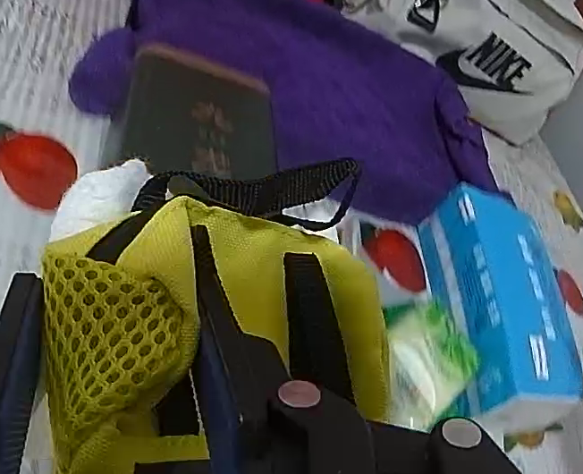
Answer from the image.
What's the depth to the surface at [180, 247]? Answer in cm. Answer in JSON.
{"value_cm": 11.1}
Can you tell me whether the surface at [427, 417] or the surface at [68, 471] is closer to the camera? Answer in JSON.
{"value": "surface at [68, 471]"}
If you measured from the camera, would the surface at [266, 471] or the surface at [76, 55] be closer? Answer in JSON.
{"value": "surface at [266, 471]"}
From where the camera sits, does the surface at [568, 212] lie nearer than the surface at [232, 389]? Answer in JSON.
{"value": false}
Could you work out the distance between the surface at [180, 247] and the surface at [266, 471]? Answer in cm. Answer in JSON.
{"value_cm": 5.3}
